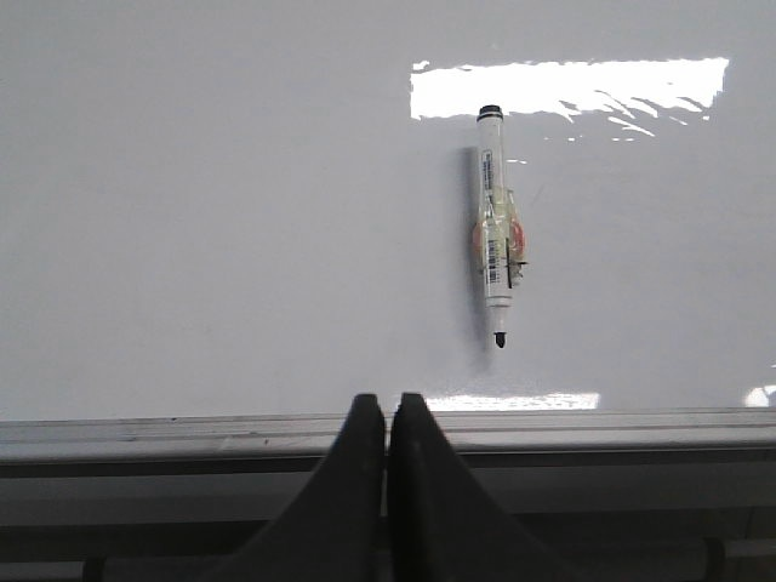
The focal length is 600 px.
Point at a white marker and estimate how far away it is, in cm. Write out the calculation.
Position in the image: (500, 239)
Edge pixels: (499, 108), (499, 347)
Size in the image = 347 − 108 = 239 px
Physical size ≈ 13.3 cm
Distance from the camera = focal length × physical size ÷ size in the image = 600 × 13.3 ÷ 239 = 33.4 cm
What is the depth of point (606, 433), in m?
0.318
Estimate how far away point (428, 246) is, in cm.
34.1
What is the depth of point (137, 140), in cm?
34.7
